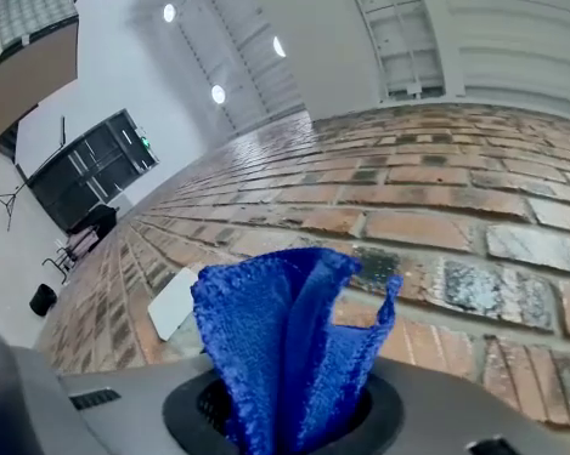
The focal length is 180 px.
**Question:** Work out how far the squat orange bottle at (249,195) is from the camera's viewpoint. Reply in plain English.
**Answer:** This image doesn't seem to have a squat orange bottle in it.

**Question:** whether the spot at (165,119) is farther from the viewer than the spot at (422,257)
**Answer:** yes

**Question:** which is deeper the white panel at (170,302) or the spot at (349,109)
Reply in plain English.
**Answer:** The spot at (349,109), by depth.

